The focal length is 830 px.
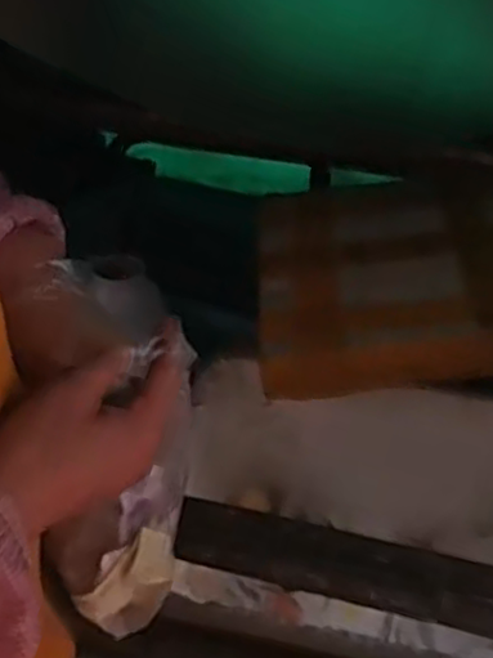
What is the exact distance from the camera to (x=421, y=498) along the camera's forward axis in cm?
107.9

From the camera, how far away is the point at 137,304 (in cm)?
105.2

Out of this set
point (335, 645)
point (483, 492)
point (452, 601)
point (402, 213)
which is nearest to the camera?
point (452, 601)

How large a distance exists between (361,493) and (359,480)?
1.8 cm

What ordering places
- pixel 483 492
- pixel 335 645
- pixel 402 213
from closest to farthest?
1. pixel 335 645
2. pixel 483 492
3. pixel 402 213

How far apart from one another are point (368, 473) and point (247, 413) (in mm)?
217

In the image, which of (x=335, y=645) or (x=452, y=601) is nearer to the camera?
(x=452, y=601)

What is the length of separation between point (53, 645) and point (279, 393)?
49.1cm

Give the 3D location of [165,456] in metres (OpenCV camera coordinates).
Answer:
(-0.052, 0.083, 0.543)

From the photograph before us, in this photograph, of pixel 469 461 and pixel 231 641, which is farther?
pixel 469 461

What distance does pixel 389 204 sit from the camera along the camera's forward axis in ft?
4.029

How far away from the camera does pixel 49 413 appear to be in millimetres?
421

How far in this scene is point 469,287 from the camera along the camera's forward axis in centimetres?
103.1

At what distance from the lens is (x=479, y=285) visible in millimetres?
1032

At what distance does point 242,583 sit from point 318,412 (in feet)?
0.787

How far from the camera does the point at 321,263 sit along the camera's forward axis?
110.7 centimetres

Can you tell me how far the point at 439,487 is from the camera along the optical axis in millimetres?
1066

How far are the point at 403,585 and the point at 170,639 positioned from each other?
0.243 metres

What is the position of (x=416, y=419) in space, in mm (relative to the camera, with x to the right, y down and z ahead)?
(220, 117, 1063)

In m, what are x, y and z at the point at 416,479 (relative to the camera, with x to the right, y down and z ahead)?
(0.223, 0.198, 1.079)

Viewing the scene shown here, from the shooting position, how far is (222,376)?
3.534 ft

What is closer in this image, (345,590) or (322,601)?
(345,590)

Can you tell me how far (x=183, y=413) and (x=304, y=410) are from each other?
17.25 inches
